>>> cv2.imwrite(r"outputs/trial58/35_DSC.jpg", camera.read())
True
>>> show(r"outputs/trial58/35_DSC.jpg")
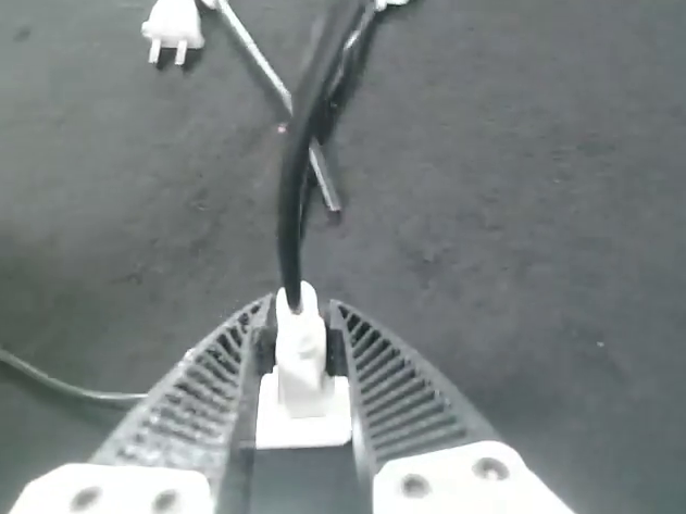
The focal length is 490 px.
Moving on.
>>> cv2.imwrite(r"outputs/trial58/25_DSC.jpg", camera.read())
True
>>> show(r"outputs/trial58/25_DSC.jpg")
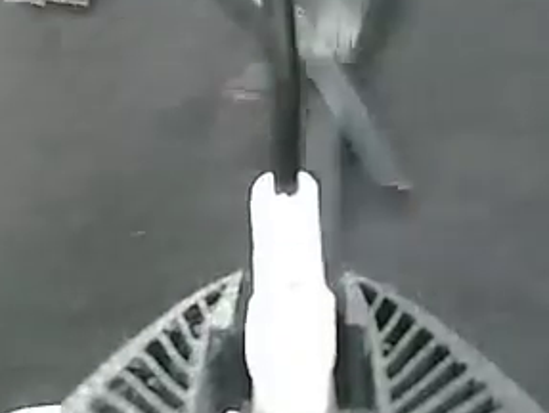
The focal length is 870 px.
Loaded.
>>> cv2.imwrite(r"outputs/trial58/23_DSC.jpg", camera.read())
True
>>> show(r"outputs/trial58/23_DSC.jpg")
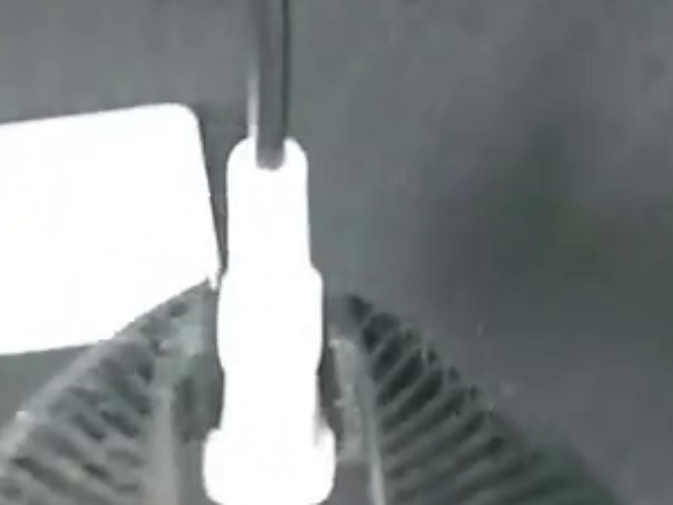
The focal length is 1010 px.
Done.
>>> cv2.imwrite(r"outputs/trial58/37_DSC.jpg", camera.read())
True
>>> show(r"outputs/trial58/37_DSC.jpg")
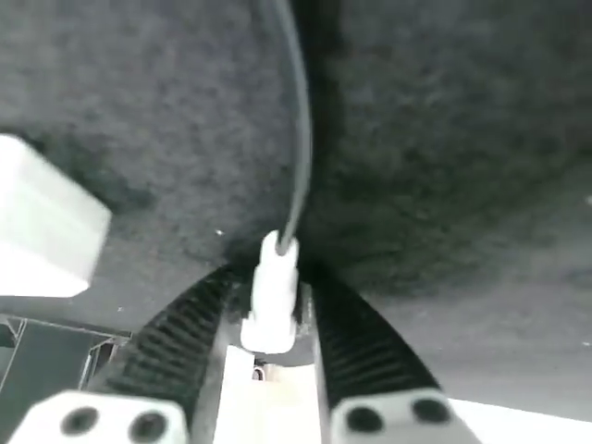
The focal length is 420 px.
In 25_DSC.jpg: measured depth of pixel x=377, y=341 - 117 millimeters
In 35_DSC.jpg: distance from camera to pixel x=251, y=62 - 224 millimeters
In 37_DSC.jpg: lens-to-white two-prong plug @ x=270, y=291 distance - 111 millimeters
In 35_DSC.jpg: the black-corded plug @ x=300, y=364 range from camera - 122 millimeters
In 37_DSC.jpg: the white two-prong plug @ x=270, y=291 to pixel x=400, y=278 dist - 37 millimeters
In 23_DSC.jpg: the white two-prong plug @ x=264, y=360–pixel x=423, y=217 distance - 56 millimeters
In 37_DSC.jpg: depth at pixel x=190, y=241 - 109 millimeters
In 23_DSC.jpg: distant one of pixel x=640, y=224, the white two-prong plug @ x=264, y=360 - pixel x=640, y=224
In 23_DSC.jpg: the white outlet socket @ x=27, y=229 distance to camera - 165 millimeters
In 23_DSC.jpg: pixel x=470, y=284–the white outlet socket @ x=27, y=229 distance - 74 millimeters
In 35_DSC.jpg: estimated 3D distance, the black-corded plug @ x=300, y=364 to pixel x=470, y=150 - 119 millimeters
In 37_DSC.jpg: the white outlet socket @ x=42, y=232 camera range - 77 millimeters
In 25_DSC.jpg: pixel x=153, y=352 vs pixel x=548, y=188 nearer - pixel x=153, y=352
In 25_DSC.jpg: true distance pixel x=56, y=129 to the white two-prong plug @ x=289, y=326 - 125 millimeters
